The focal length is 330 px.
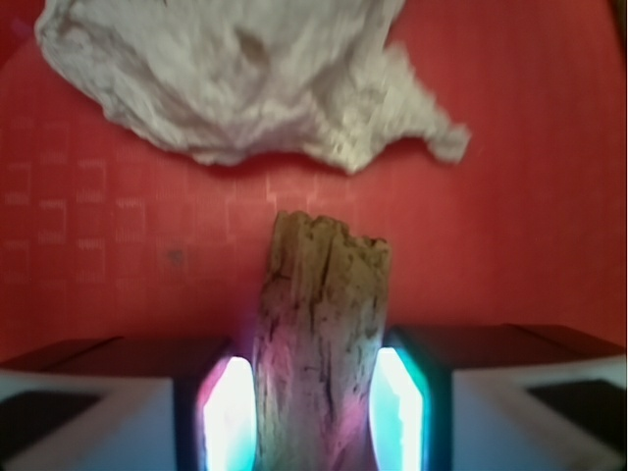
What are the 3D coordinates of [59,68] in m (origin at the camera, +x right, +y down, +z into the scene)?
(-0.043, -0.031, 0.054)

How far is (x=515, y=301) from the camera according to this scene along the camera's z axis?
68 millimetres

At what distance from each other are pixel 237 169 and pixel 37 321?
0.167 ft

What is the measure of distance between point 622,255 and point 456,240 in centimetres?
4.6

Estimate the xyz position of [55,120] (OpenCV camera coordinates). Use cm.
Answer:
(-4.8, -2.4, 6.1)

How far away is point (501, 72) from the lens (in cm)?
6.7

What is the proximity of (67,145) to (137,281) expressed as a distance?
3.0cm

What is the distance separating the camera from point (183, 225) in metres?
0.063

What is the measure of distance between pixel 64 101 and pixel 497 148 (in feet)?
0.296

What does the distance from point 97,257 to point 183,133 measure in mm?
30

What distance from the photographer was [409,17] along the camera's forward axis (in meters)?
0.065

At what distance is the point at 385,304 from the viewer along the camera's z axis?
6.0 cm

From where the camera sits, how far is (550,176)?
6.9cm

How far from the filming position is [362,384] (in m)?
0.060

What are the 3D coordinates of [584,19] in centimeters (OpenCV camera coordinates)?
(7.2, -5.5, 6.9)

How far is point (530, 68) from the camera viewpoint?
68 millimetres

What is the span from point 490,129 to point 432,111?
0.056 ft

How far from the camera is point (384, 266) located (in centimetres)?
6.0
